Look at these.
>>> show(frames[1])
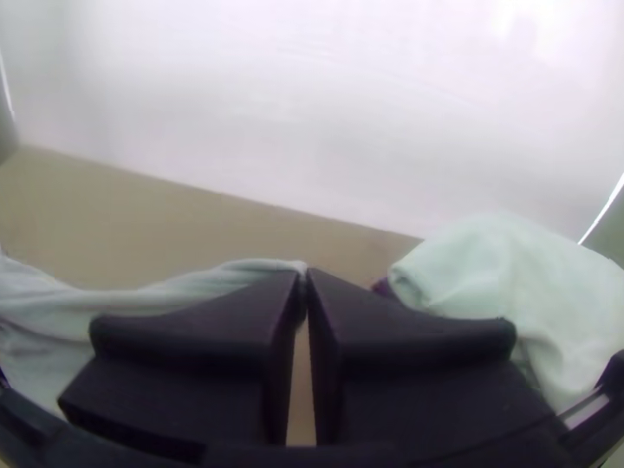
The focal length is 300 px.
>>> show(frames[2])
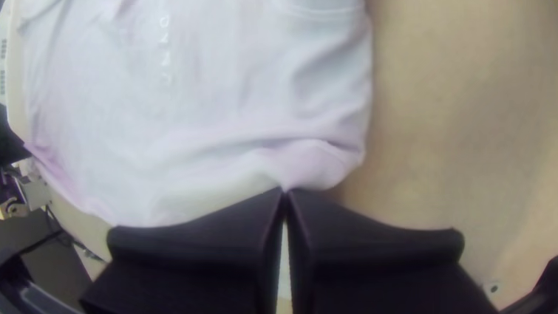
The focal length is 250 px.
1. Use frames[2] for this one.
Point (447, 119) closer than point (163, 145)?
Yep
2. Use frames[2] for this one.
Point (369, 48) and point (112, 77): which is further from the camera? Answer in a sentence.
Between point (112, 77) and point (369, 48), the one that lies farther from the camera is point (112, 77).
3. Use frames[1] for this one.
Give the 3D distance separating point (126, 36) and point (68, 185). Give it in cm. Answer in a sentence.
A string stretched from point (126, 36) to point (68, 185) would measure 31.2cm.
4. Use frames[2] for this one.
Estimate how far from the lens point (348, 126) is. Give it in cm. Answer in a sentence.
Seen from the camera, point (348, 126) lies at a depth of 14.1cm.
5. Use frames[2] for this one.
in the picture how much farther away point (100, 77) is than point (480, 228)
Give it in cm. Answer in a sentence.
Seen from the camera, point (100, 77) lies further off than point (480, 228) by about 6.8cm.
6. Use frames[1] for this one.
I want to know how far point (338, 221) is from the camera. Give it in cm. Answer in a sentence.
Along the camera's viewing axis, point (338, 221) is 48.0cm out.
